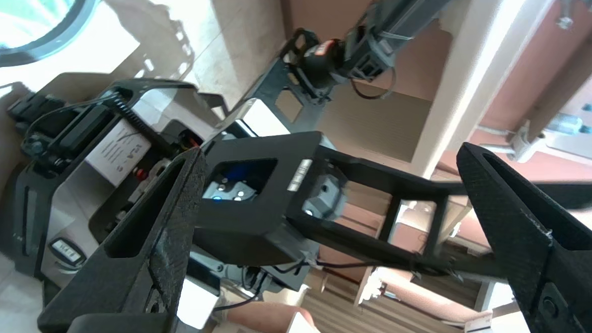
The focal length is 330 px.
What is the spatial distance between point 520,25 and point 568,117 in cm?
70.1

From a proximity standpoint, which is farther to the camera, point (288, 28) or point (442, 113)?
point (288, 28)

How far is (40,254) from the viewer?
0.511 m

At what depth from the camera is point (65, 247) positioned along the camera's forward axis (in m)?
0.464

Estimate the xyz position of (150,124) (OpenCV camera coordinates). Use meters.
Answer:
(-0.265, -0.076, 0.598)

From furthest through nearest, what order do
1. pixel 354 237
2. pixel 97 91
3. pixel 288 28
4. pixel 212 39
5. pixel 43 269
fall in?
pixel 288 28, pixel 212 39, pixel 97 91, pixel 43 269, pixel 354 237

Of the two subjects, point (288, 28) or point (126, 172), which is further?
point (288, 28)

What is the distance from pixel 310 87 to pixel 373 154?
81.1cm

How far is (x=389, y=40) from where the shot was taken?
0.520m

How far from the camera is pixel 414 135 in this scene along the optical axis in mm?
1317

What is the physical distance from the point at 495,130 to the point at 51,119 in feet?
4.843

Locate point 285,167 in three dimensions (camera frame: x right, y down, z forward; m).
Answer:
(-0.012, 0.001, 0.362)

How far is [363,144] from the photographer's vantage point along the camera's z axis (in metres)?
1.408

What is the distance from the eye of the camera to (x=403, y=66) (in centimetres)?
125.1

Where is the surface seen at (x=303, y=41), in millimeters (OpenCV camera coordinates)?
(15, -260, 682)

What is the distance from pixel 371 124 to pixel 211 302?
108.1 centimetres

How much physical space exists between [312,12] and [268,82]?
890 mm

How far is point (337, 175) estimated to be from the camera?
0.346m

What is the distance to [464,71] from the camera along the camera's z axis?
682mm

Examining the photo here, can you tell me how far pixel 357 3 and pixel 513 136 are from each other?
822mm

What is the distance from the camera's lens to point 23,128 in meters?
0.599

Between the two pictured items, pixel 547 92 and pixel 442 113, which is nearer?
pixel 442 113

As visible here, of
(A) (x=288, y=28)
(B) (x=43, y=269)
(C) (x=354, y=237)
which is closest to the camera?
(C) (x=354, y=237)
